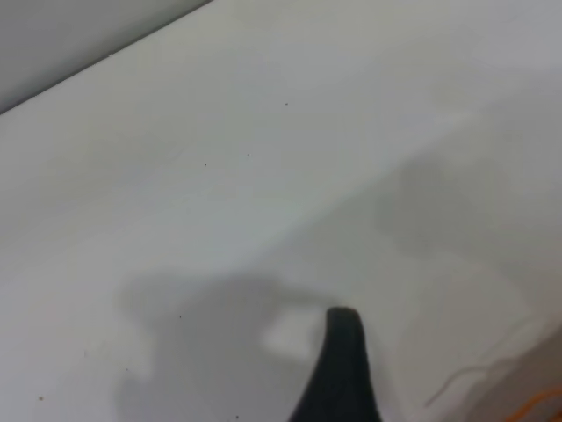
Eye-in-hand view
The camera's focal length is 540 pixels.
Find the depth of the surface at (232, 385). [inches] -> 13.5 inches.
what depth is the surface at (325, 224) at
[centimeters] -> 37.3 centimeters.
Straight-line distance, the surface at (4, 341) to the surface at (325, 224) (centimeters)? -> 21.7 centimeters.
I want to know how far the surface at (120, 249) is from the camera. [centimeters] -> 35.6 centimeters.
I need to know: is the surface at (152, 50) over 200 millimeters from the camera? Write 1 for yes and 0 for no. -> 1
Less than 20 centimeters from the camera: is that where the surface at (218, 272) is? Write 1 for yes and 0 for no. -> 0
